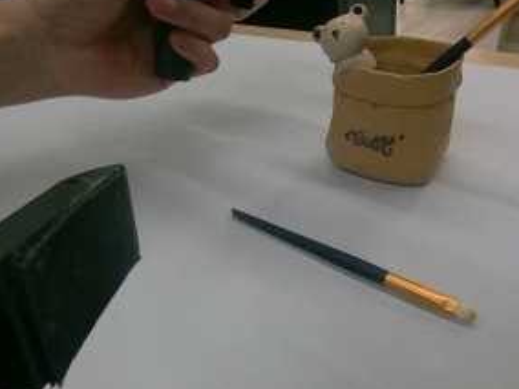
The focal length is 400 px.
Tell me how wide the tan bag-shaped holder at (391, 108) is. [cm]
It measures about 7.3 centimetres.
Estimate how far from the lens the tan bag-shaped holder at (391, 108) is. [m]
It's 0.231 metres away.
